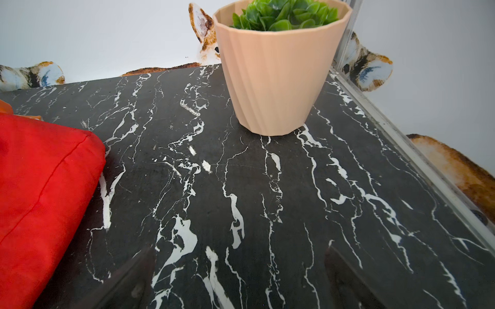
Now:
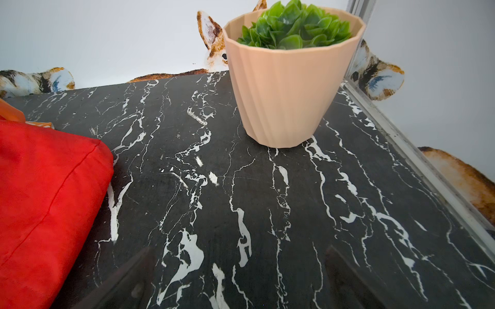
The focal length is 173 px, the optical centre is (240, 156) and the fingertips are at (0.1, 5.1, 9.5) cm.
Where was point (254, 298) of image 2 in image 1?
[247, 277]
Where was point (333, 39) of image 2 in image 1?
[321, 24]
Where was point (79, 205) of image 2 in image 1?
[70, 193]
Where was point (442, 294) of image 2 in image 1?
[426, 266]
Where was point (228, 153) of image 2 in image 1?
[221, 142]
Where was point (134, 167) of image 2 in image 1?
[127, 157]
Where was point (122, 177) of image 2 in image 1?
[114, 167]
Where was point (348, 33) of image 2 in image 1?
[336, 19]
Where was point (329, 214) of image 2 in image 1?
[320, 197]
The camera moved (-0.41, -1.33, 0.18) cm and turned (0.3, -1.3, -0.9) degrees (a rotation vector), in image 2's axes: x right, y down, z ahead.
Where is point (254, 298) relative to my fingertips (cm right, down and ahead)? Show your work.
In image 1: (247, 277)
Lens distortion: small
Without the rotation = (247, 277) rotated by (-0.3, 1.3, 0.9) degrees = (249, 279)
Shift in y = 279 - 298 = -19 px
Pixels from centre = 279 - 156 = 123 px
Depth = (focal length * move down - pixels from centre * move ahead) / shift = (173 * (-1.33) - 123 * 0.18) / (-19) = (-230.09 - 22.14) / (-19) = -252.23 / (-19) = 13.3 cm
Right of the camera: about 1.1 cm
Down from the camera: about 10.2 cm
From the fingertips = (right, down, depth) - fingertips = (1.1, 10.2, 13.3) - (0.1, 5.1, 9.5) = (1.0, 5.1, 3.8) cm
Between the fingers? no
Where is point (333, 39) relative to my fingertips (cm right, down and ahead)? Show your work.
In image 1: (321, 24)
Lens distortion: small, but non-square pixels can throw off triangulation
Estimated depth: about 16.6 cm
Right of the camera: about 8.9 cm
Down from the camera: about -10.5 cm
From the fingertips = (right, down, depth) - fingertips = (8.9, -10.5, 16.6) - (0.1, 5.1, 9.5) = (8.8, -15.6, 7.1) cm
Between the fingers? no
